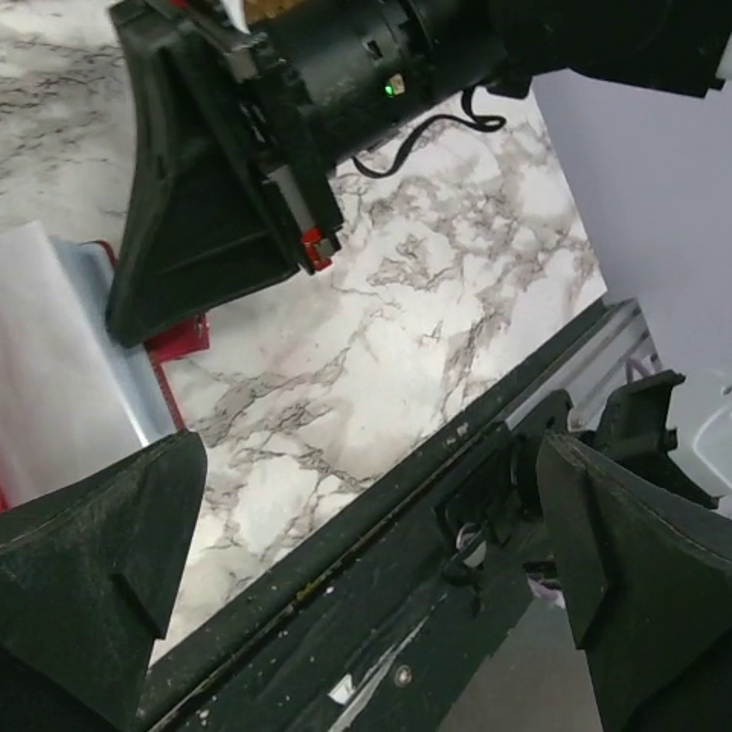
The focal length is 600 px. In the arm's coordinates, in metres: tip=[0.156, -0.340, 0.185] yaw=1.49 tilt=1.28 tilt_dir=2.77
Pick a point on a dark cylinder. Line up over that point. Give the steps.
Dark cylinder: at (377, 61)
Where the gripper would land: (118, 494)
Offset right in the image ≈ 0.016 m
Offset up in the image ≈ 0.141 m
Image right, in the arm's axes = (cos(yaw), sin(yaw)) = (cos(1.49), sin(1.49)) = (0.081, 0.997)
Image up, in the arm's axes = (-sin(yaw), cos(yaw)) = (-0.997, 0.081)
Move = offset right · image right + offset up · image up = 0.016 · (0.081, 0.997) + 0.141 · (-0.997, 0.081) = (-0.139, 0.027) m
Goal = tip + move = (0.156, -0.340) + (-0.139, 0.027) = (0.017, -0.313) m
Length of the move = √((-0.139)² + 0.027²) = 0.142 m
Lined up already (within 0.02 m)? 0.142 ≥ 0.02, so no
